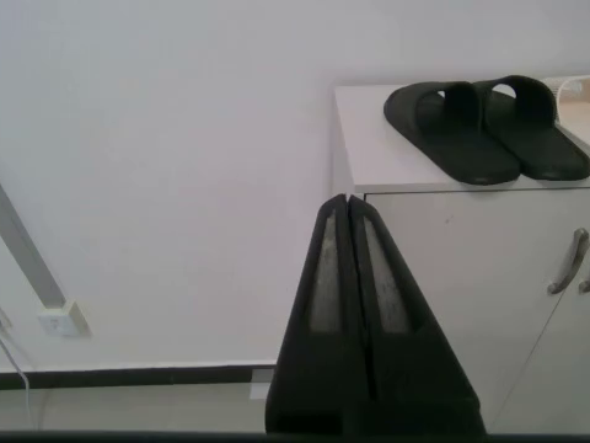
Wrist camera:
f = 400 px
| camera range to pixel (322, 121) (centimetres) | 51 |
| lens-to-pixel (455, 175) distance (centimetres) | 29 |
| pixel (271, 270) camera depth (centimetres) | 65 |
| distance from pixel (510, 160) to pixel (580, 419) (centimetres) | 45 |
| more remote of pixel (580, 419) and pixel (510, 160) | pixel (580, 419) |
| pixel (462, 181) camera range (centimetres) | 28 |
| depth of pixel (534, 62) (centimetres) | 47 |
